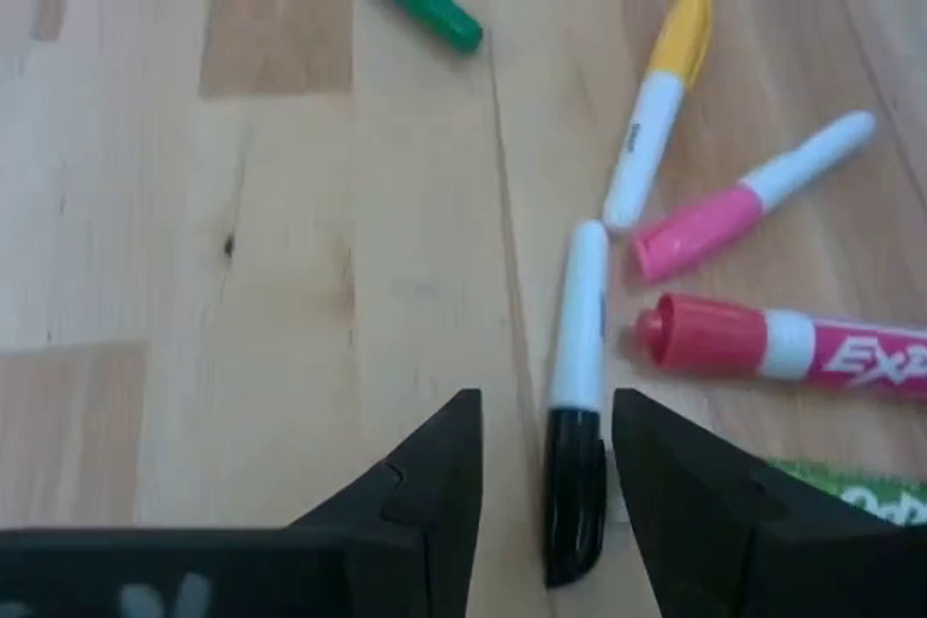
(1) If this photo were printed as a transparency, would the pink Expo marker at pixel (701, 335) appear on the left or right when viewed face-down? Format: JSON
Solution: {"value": "left"}
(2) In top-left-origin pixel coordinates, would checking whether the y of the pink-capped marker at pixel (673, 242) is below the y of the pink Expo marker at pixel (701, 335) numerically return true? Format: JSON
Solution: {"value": "yes"}
